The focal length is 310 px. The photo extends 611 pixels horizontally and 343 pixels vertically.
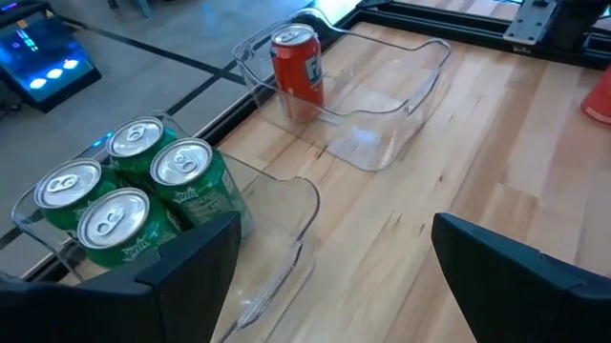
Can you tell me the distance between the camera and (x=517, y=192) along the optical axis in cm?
35.9

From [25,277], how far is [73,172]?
0.163m

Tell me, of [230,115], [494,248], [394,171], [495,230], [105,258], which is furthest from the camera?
[230,115]

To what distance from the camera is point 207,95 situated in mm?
2044

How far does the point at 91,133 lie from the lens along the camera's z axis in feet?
6.313

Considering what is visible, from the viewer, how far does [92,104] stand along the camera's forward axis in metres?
2.132

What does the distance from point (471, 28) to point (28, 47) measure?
2614 millimetres

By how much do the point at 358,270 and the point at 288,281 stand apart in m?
0.074

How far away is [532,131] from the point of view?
41.5cm

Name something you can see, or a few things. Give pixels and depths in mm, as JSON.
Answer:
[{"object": "green cans", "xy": [125, 191], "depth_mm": 250}]

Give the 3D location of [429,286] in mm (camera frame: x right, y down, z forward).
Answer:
(119, 111, 304)

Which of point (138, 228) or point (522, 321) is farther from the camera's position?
point (138, 228)

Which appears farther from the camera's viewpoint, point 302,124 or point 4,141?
point 4,141

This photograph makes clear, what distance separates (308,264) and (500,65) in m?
0.464

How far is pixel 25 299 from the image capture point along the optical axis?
0.115 ft

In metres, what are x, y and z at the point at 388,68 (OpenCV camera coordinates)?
(0.140, -0.187, 0.542)

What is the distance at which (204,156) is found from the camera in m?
0.271

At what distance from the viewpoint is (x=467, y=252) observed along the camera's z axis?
0.086m
